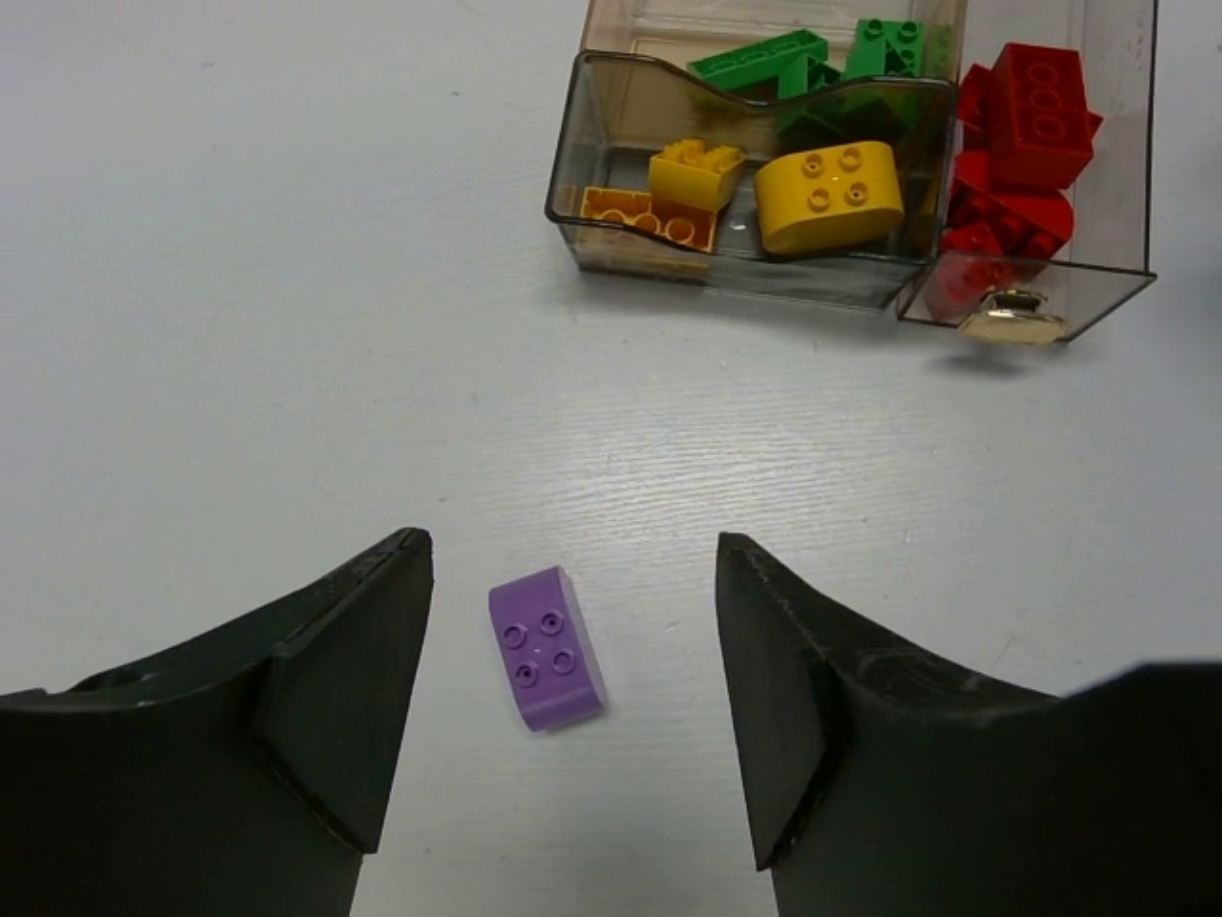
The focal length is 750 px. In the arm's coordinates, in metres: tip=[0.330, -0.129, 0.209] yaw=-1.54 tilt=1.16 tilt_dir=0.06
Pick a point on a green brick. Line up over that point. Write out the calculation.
Green brick: at (739, 67)
Going straight down, the gripper lands at: (622, 620)
Gap right in the image ~ 0.062 m
Gap up in the image ~ 0.260 m
Image right, in the arm's axes = (cos(yaw), sin(yaw)) = (cos(-1.54), sin(-1.54)) = (0.031, -1.000)
Image up, in the arm's axes = (-sin(yaw), cos(yaw)) = (1.000, 0.031)
Move = gap right * image right + gap up * image up = 0.062 * (0.031, -1.000) + 0.260 * (1.000, 0.031) = (0.262, -0.054) m
Goal = tip + move = (0.330, -0.129) + (0.262, -0.054) = (0.592, -0.183) m
Length of the move = sqrt(0.262**2 + (-0.054)**2) = 0.268 m
Lined up before the move (within 0.02 m)? 0.268 >= 0.02, so no
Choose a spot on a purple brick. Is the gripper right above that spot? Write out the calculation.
Purple brick: at (537, 616)
Going straight down, the gripper lands at: (622, 620)
Gap right in the image ~ -0.032 m
Gap up in the image ~ 0.000 m
Image right, in the arm's axes = (cos(yaw), sin(yaw)) = (cos(-1.54), sin(-1.54)) = (0.031, -1.000)
Image up, in the arm's axes = (-sin(yaw), cos(yaw)) = (1.000, 0.031)
Move = gap right * image right + gap up * image up = -0.032 * (0.031, -1.000) + 0.000 * (1.000, 0.031) = (-0.001, 0.032) m
Goal = tip + move = (0.330, -0.129) + (-0.001, 0.032) = (0.329, -0.097) m
Length of the move = sqrt((-0.001)**2 + 0.032**2) = 0.032 m
Lined up (within 0.02 m)? 0.032 >= 0.02, so no
